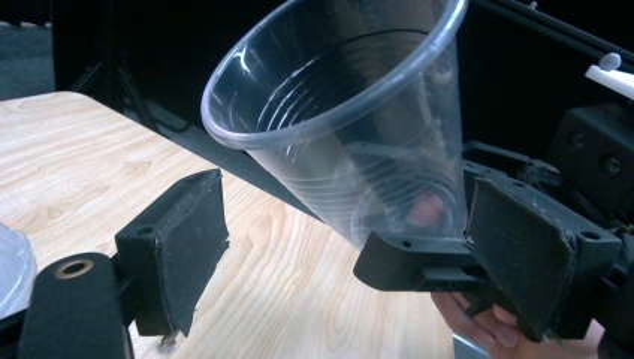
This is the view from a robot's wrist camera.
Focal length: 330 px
Work out how far point 154,234 is from the cup at pixel 352,127. Use m. Roughly is fine.
0.05 m.

Which is closer to where the photo was taken from, point 127,45 or the cup at pixel 352,127?
The cup at pixel 352,127.

am i right that point 154,234 is further from camera than point 166,106
No.

Is point 208,96 at a shallower depth than point 23,190?
Yes.

